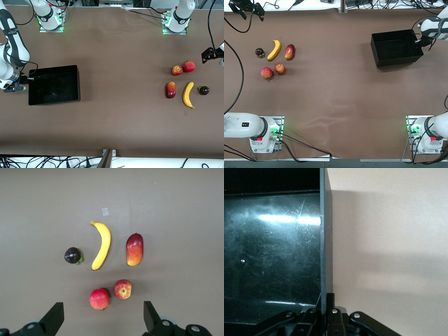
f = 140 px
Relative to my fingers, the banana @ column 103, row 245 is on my left.
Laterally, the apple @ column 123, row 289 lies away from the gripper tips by 1.8 in to the right.
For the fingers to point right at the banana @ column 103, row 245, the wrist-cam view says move up.
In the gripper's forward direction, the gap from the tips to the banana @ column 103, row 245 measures 13.9 in.
